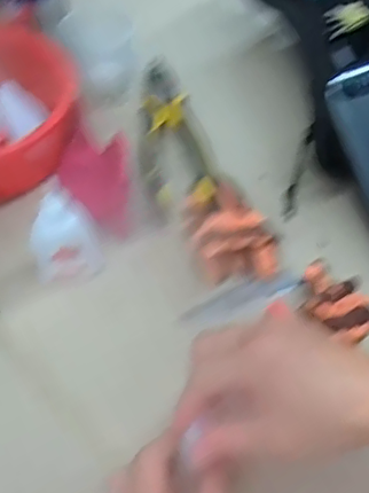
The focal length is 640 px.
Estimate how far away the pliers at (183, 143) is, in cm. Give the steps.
Edges: (157, 58), (206, 212)
Physical size parallel to the image plane ~ 14.1 cm
Size in pixels = sqrt((206 - 157)**2 + (212 - 58)**2) = 162 px
Depth = focal length * physical size / size in pixels = 640 * 14.1 / 162 = 55.7 cm
